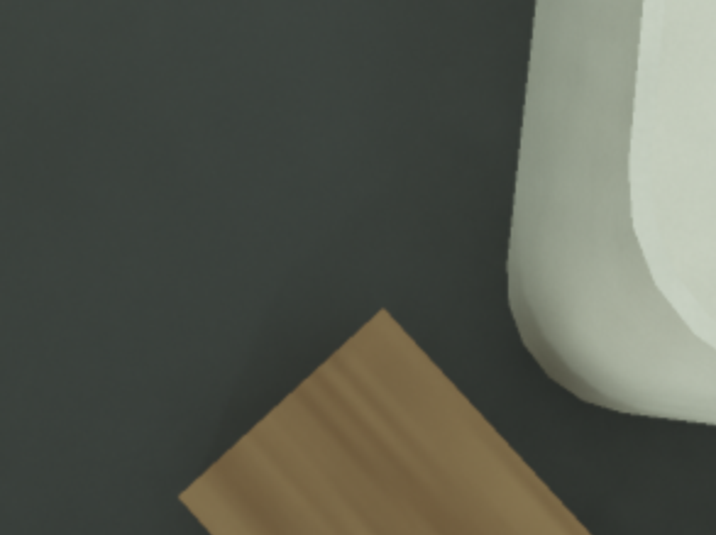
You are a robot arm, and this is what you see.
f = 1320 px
deeper object, point (25,233) vs point (697,360) - point (25,233)
Distance (point (25,233), point (697,360)) - 108 mm
point (379,279) depth value - 208 mm
point (384,374)-to-point (228,177) depth gap - 34 mm
sensor-to-point (179,367) distance - 204 mm
point (560,130) camera range - 179 mm
true distance point (560,130) to point (384,374) - 41 mm
